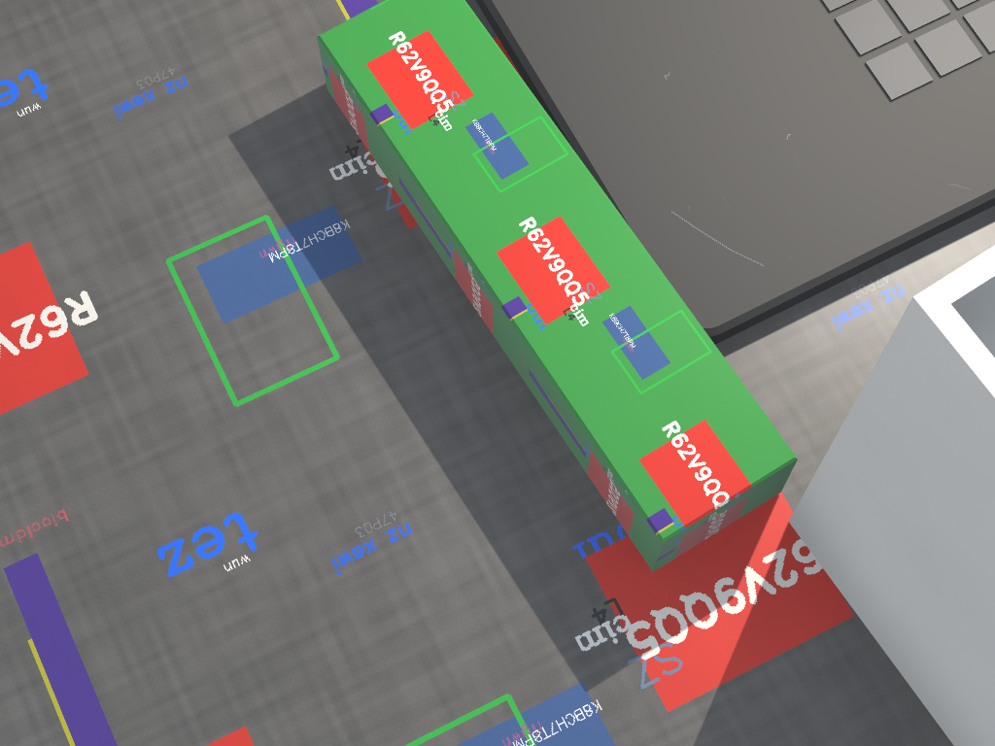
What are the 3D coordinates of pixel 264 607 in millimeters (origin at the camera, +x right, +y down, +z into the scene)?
(-69, 70, 501)

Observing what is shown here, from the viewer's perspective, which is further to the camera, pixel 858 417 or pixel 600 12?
pixel 600 12

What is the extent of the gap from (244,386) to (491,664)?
4.60 inches

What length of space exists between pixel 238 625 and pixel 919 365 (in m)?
0.228

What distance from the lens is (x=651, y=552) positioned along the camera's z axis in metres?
0.491

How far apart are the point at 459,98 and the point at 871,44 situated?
0.140m

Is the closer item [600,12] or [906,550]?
[906,550]

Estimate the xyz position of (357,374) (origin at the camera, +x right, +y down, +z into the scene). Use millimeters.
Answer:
(-44, 0, 527)

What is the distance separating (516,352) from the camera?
0.513 m

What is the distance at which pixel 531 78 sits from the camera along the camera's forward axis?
21.78 inches

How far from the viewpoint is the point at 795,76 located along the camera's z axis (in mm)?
551

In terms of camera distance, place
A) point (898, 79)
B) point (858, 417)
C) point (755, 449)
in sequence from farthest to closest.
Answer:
point (898, 79) > point (755, 449) > point (858, 417)

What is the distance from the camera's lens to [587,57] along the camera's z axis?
0.554 m

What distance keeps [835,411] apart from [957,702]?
0.101 m

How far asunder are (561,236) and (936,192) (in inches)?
4.92

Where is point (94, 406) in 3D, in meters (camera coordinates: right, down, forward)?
(-0.126, 0.010, 0.524)

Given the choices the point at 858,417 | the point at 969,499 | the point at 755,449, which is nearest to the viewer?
the point at 969,499

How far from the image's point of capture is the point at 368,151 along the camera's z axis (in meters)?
0.555

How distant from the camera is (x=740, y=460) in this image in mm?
480

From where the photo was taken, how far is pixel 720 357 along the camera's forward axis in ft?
1.612

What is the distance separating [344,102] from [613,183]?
0.092 metres

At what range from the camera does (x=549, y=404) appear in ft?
1.672

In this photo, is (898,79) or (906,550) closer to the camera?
(906,550)
